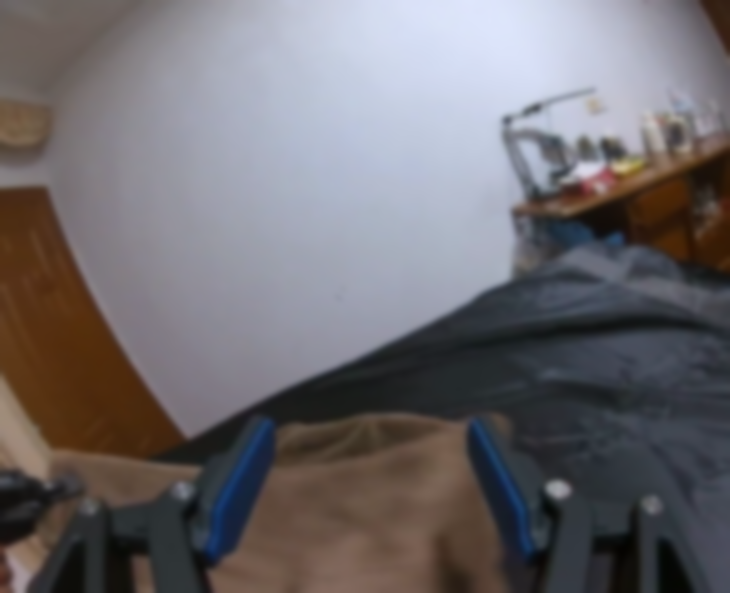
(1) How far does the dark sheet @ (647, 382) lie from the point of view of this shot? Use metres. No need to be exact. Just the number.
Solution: 0.2
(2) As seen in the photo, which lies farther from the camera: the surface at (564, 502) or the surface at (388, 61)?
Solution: surface at (388, 61)
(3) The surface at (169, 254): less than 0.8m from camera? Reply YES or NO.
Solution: NO
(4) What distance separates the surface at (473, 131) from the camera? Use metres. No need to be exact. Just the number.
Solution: 1.5
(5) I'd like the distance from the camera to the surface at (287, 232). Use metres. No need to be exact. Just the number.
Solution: 1.6
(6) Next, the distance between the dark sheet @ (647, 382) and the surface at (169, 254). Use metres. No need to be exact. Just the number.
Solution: 1.8
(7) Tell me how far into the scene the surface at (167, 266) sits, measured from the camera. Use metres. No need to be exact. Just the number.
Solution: 1.5
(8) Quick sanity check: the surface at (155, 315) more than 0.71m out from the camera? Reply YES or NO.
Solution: YES
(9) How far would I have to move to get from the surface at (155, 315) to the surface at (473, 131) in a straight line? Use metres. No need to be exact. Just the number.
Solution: 1.9
